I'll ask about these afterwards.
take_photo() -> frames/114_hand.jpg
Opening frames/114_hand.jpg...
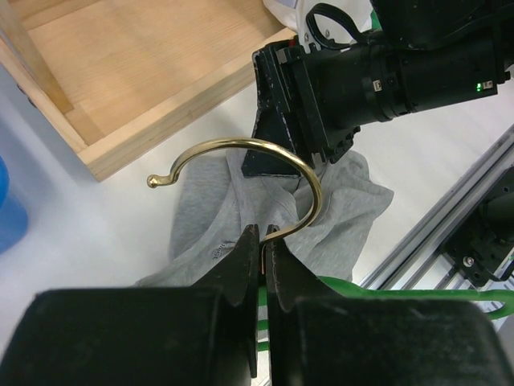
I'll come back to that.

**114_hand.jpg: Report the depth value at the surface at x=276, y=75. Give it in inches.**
8.7

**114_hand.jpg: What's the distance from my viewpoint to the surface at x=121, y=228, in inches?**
13.5

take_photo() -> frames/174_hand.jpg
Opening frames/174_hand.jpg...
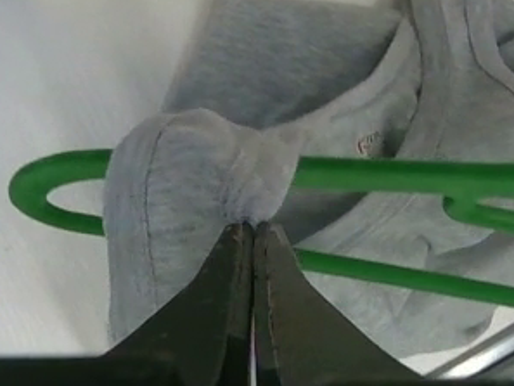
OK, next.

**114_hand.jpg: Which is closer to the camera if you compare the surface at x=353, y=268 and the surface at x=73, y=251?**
surface at x=73, y=251

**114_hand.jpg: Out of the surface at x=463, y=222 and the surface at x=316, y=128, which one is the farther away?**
surface at x=463, y=222

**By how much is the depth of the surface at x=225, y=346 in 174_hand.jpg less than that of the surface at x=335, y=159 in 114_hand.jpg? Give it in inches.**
6.5

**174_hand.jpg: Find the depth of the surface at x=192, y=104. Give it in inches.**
13.5

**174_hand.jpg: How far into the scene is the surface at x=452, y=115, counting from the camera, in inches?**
12.7

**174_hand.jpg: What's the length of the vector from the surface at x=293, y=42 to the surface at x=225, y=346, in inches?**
10.6

